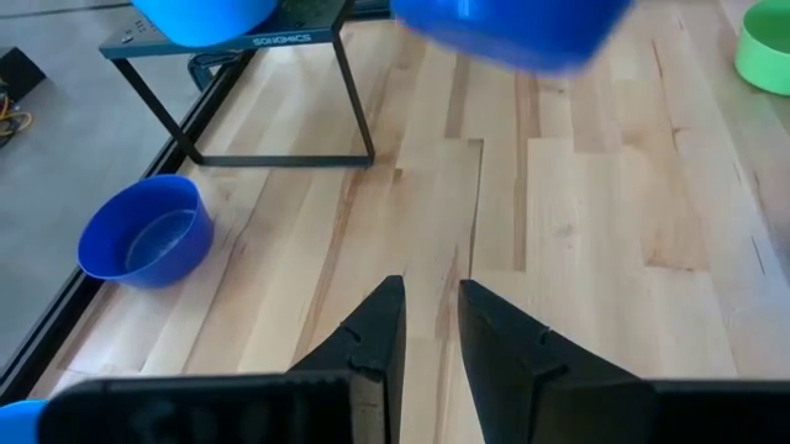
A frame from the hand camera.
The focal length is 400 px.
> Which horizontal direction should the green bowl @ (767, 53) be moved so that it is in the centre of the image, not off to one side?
Left
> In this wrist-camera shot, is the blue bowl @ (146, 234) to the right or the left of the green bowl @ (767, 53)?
Left
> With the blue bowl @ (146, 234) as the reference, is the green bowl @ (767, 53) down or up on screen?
Up
